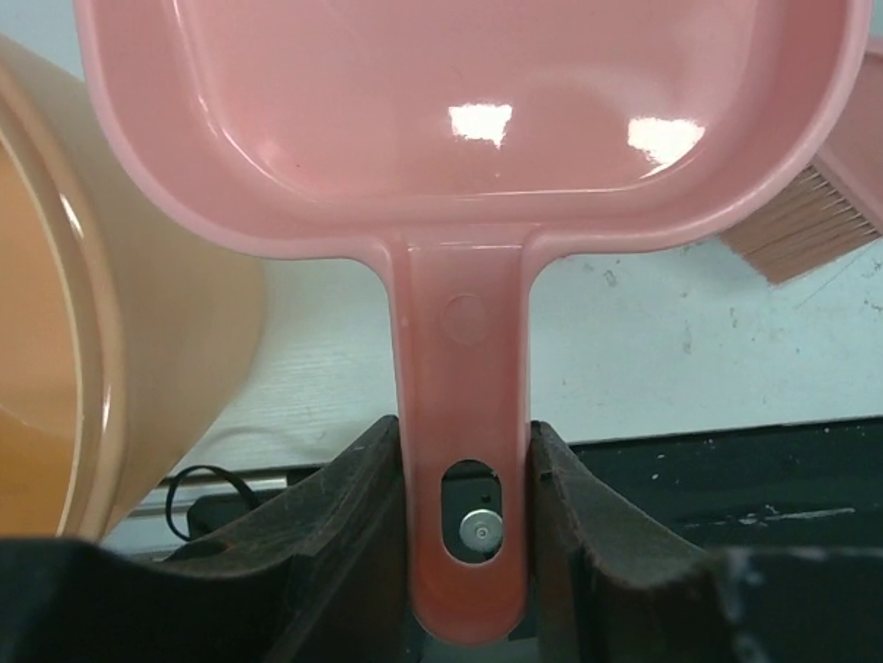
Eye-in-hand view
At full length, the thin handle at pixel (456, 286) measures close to 3.1 inches.
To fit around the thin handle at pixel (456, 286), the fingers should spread 0.9 inches.
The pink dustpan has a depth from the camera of 5.4 inches.
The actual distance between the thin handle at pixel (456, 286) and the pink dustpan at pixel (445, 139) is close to 1.6 inches.
